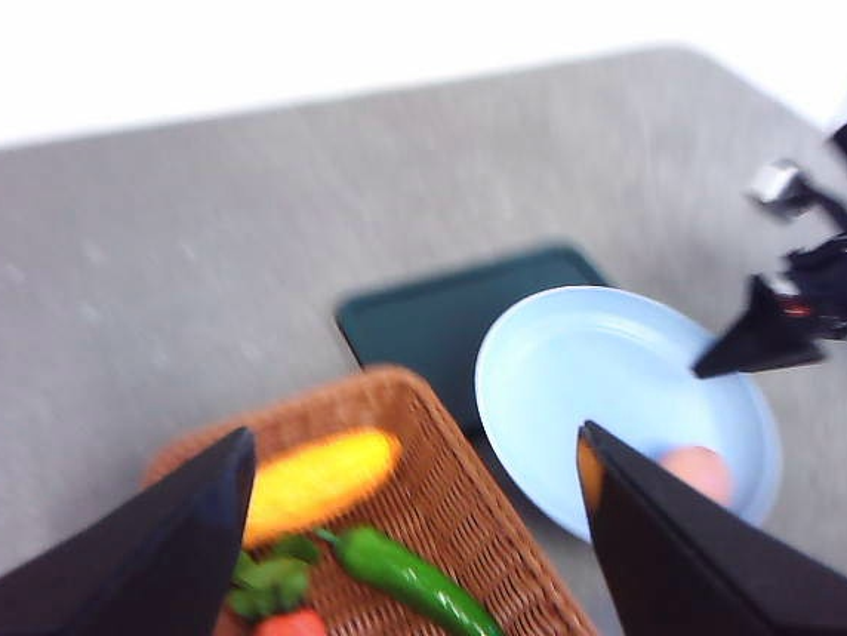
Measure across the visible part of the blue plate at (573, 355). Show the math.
True span: about 21.3 cm
Edge pixels: (483, 422), (762, 396)
Span in the image = sqrt((762 - 483)^2 + (422 - 396)^2) = 280 px
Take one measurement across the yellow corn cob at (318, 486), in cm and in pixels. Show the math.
True span: about 5.0 cm
Edge pixels: (305, 444), (329, 518)
Span in the image = sqrt((329 - 305)^2 + (518 - 444)^2) = 78 px
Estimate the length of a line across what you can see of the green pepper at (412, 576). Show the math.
True span: about 2.7 cm
Edge pixels: (398, 601), (422, 560)
Span in the image = sqrt((422 - 398)^2 + (601 - 560)^2) = 48 px
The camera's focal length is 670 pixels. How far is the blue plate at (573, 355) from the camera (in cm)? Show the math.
Depth = focal length * true span / span in the image = 670 * 21.3 / 280 = 51.0 cm
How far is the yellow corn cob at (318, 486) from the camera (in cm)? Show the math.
Depth = focal length * true span / span in the image = 670 * 5.0 / 78 = 42.9 cm
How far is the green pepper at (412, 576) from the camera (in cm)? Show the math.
Depth = focal length * true span / span in the image = 670 * 2.7 / 48 = 37.7 cm
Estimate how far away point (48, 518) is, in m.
0.443
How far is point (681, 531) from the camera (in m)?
0.087
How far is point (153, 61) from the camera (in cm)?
73.7
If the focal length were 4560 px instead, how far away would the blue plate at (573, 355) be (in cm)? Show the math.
Depth = focal length * true span / span in the image = 4560 * 21.3 / 280 = 346.9 cm
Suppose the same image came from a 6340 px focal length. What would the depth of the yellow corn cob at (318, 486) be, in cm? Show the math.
Depth = focal length * true span / span in the image = 6340 * 5.0 / 78 = 406.4 cm
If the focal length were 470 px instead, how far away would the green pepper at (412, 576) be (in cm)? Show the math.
Depth = focal length * true span / span in the image = 470 * 2.7 / 48 = 26.4 cm
